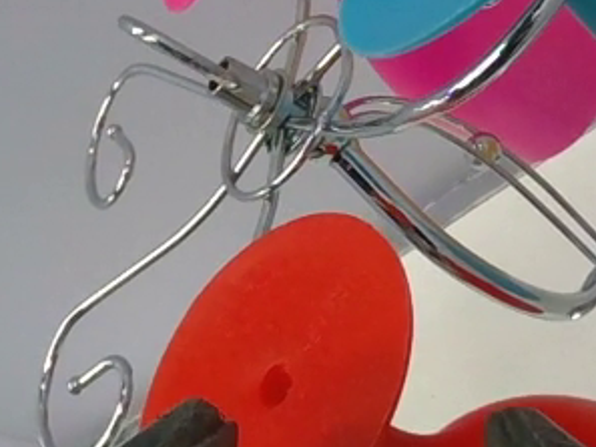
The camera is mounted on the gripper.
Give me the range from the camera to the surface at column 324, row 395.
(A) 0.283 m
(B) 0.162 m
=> (B)
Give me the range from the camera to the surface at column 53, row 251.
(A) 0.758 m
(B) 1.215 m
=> (A)
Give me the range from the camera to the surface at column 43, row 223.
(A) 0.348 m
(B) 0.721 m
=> (B)
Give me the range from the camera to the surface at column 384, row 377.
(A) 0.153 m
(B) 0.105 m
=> (A)
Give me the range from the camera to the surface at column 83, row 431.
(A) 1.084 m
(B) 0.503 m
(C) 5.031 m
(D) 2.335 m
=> (A)
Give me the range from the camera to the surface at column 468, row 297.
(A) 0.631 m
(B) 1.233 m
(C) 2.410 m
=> (A)
